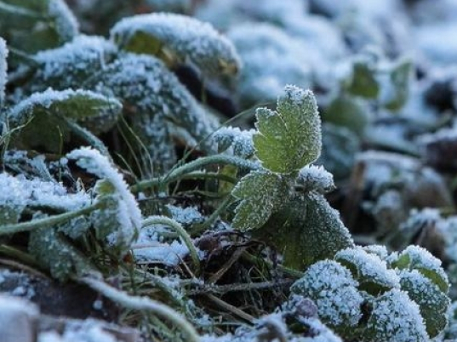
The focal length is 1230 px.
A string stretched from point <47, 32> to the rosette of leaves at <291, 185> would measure 15.6 cm.
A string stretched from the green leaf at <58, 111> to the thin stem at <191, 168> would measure 5.3 cm.
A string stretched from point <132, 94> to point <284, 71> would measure 13.9 cm.
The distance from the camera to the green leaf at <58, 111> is 42.9 cm.
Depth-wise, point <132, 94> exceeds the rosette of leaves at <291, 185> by 7.6 cm.
